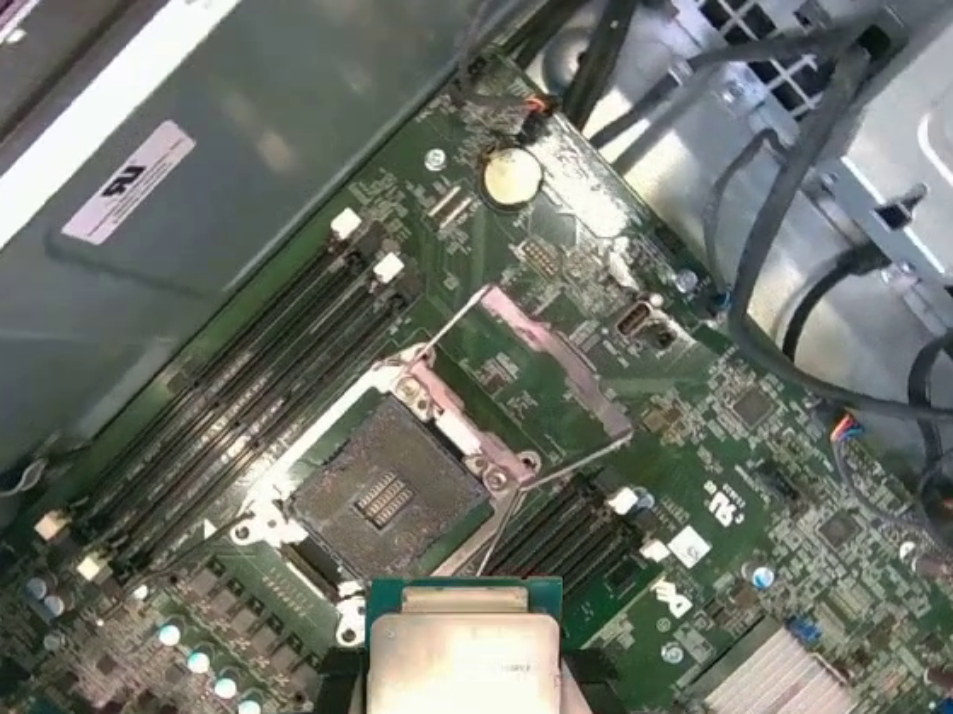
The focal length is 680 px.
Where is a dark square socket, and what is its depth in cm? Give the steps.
Pixel: (379, 491)
Edges: (331, 552), (441, 443)
Size in pixels = √((441 − 331)² + (552 − 443)²) = 155 px
Real size ≈ 5.8 cm
Distance from the camera = focal length × real size ÷ size in pixels = 680 × 5.8 ÷ 155 = 25.4 cm
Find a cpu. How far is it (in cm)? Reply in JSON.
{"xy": [462, 702], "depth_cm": 14.6}
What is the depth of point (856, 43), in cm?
18.1
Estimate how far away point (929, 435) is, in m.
0.25
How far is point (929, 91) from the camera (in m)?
0.16
